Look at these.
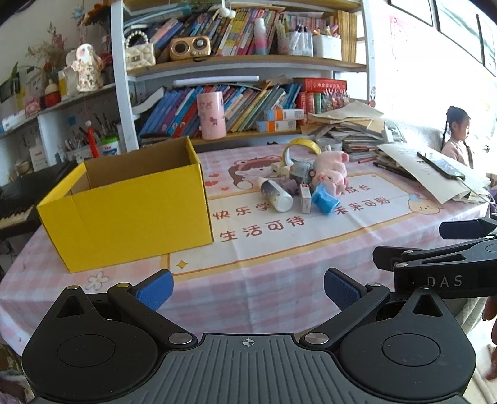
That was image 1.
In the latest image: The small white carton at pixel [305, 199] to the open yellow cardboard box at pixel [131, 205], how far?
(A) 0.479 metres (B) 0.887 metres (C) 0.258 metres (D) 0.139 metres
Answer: (C)
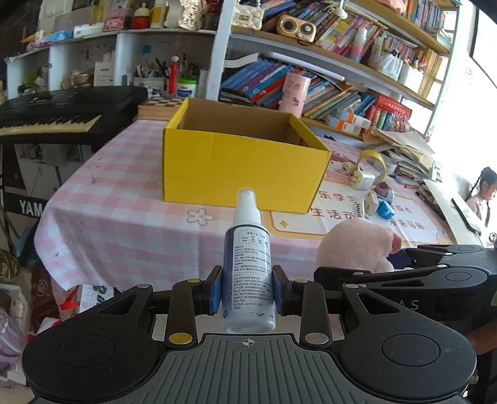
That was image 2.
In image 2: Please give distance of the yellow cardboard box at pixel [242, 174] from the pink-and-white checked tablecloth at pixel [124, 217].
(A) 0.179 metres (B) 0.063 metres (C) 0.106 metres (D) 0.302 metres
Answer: (A)
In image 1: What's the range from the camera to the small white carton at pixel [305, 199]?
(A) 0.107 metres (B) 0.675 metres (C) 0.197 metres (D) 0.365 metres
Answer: (D)
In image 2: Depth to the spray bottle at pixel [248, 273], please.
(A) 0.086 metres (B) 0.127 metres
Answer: (B)
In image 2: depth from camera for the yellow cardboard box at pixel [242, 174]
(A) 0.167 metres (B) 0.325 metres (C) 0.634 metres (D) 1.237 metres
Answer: (B)
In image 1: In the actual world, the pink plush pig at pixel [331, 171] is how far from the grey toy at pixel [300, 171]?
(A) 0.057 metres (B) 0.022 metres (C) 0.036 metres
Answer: (A)
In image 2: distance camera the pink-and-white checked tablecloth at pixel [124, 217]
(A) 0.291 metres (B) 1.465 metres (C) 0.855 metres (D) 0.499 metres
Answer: (A)
